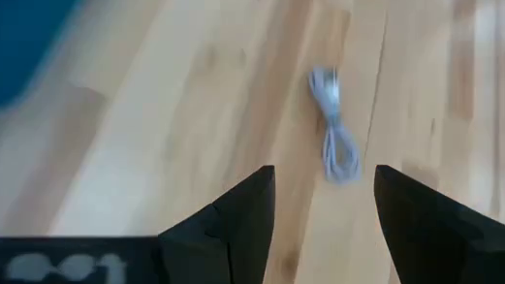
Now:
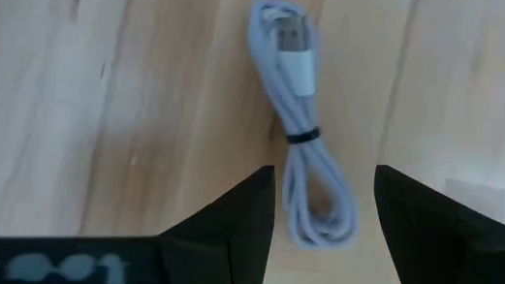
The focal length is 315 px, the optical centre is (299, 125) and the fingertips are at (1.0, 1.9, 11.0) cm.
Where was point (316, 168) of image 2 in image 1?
[341, 134]
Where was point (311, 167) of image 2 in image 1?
[338, 134]
